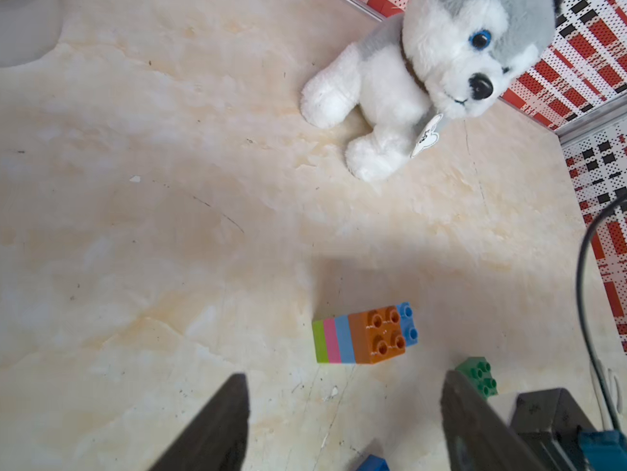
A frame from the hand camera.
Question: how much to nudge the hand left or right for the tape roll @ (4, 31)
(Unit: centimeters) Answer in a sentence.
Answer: The lateral shift required before the jaws line up with the tape roll @ (4, 31) is 21 cm left.

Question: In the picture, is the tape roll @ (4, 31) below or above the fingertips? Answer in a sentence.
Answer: In the picture, the tape roll @ (4, 31) is above the fingertips.

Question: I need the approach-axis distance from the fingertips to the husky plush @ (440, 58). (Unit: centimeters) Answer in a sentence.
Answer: The forward distance from the fingertips along the gripper's axis to the husky plush @ (440, 58) is 21 cm.

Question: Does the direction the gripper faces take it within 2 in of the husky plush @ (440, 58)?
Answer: Nope.

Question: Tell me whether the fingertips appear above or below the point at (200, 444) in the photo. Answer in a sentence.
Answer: The fingertips appear above the point at (200, 444) in the photo.

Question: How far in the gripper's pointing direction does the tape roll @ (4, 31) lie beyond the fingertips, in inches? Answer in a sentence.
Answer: Projected onto the approach axis, the distance from the fingertips to the tape roll @ (4, 31) comes to 6 in.

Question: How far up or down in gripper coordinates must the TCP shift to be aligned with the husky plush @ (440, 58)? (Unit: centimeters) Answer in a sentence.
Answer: The up/down offset of the husky plush @ (440, 58) from the tool axis, in the tool frame, is 7 cm up.

